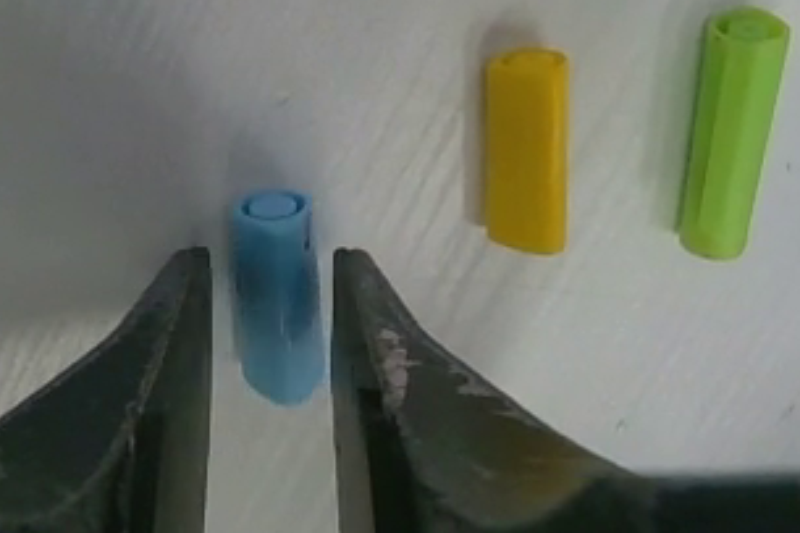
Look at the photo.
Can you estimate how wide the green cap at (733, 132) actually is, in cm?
Around 1.2 centimetres
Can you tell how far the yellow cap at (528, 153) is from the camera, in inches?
Around 6.1 inches
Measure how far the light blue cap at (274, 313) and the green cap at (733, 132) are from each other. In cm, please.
Around 8.1 centimetres
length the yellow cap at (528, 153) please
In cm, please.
Around 3.2 centimetres
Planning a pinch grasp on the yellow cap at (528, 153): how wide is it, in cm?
Around 1.3 centimetres
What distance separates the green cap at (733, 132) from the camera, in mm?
Around 167 millimetres
